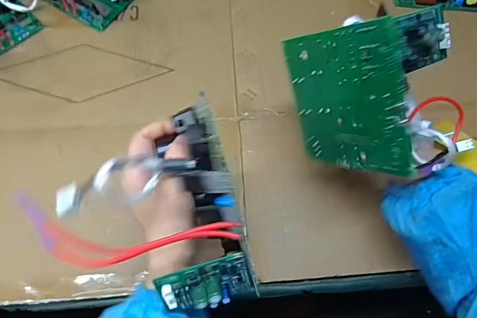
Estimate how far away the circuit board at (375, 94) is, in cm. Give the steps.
Edge pixels: (385, 15), (385, 175)
Physical size ≈ 14.3 cm
Size in pixels = 175 - 15 = 160 px
Focal length ≈ 410 px
Depth = focal length · physical size / size in pixels = 410 · 14.3 / 160 = 36.6 cm
